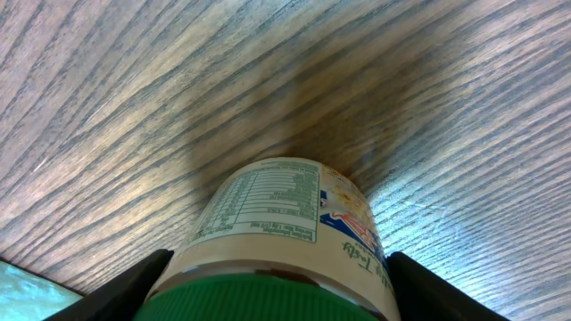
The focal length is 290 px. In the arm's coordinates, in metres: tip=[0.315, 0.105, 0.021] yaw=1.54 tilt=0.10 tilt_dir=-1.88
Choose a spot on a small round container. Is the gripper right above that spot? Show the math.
Small round container: pixel (278, 259)
Where the gripper would land: (289, 215)
Gap right in the picture ≈ 0.002 m
Gap up in the picture ≈ 0.025 m (as if seen from straight overhead; perspective puts the point's pixel below the landing spot)
Picture right, in the arm's axes = (cos(yaw), sin(yaw)) = (cos(1.54), sin(1.54)) = (0.031, 1.000)
Picture up, in the arm's axes = (-sin(yaw), cos(yaw)) = (-1.000, 0.031)
Move = gap right · picture right + gap up · picture up = 0.002 · (0.031, 1.000) + 0.025 · (-1.000, 0.031) = (-0.025, 0.003) m
New position = tip + move = (0.315, 0.105) + (-0.025, 0.003) = (0.290, 0.108) m
Length of the move = √((-0.025)² + 0.003²) = 0.025 m
Lined up (within 0.02 m)? 0.025 ≥ 0.02, so no
